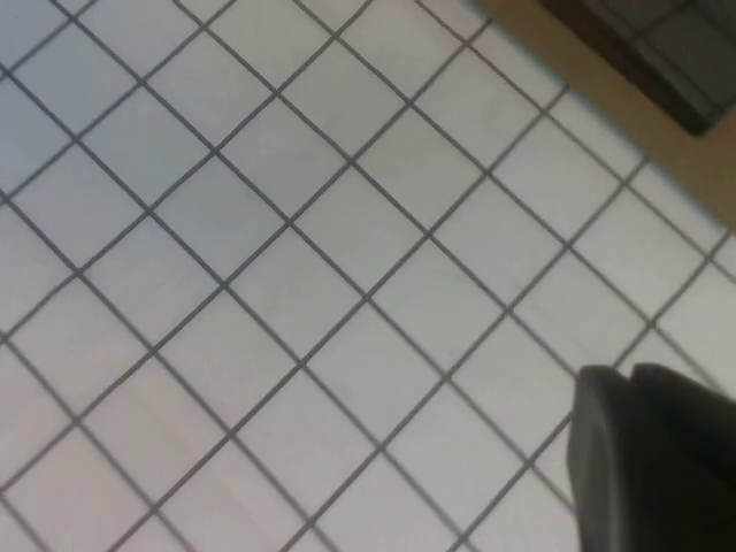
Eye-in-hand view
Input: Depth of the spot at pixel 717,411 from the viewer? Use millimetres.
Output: 95mm
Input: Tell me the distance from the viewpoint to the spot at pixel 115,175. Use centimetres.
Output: 31.3cm
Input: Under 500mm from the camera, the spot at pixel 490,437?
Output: Yes
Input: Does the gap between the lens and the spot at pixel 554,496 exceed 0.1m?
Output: Yes
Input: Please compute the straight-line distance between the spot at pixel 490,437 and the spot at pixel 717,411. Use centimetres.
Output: 19.3cm
